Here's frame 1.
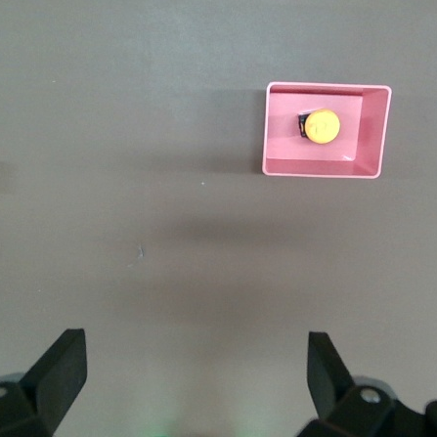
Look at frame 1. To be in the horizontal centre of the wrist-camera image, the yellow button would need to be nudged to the left.
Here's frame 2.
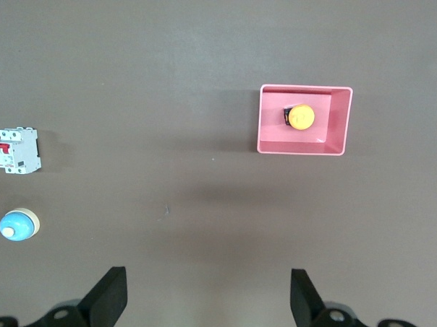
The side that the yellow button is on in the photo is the right.
